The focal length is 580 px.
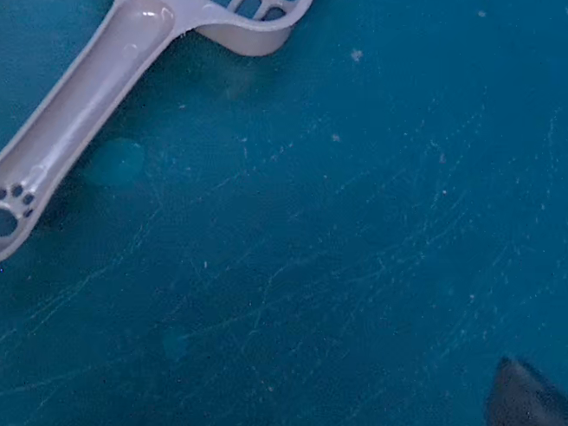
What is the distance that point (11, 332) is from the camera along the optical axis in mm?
161

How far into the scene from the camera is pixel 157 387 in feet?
0.548

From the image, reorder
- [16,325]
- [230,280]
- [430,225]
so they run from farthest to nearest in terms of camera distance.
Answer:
[430,225]
[230,280]
[16,325]

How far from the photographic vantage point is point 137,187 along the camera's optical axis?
0.606ft

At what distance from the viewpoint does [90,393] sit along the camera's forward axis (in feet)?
0.532

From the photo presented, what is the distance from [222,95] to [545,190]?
117 millimetres

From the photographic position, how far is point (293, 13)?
0.663 ft

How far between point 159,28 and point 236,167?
0.050 m

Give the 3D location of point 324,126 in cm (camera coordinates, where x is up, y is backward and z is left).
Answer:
(2.9, -21.0, -1.3)

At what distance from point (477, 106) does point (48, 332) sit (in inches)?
6.63

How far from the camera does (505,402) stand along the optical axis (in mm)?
99

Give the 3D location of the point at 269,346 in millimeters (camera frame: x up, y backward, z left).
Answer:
(-34, -179, 6)

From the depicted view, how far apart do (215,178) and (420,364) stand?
79 millimetres

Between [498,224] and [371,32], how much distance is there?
80 mm

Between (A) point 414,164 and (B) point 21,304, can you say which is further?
(A) point 414,164

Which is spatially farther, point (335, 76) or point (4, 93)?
point (335, 76)

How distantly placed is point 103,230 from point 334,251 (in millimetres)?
73

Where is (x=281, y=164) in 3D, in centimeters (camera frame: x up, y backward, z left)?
(1.6, -20.1, 0.2)

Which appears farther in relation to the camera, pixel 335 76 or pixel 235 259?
pixel 335 76

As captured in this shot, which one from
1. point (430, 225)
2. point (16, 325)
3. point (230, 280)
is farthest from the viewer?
point (430, 225)

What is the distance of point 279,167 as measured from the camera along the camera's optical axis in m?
0.200

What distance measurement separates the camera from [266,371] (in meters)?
0.176

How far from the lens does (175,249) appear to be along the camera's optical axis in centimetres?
18.1
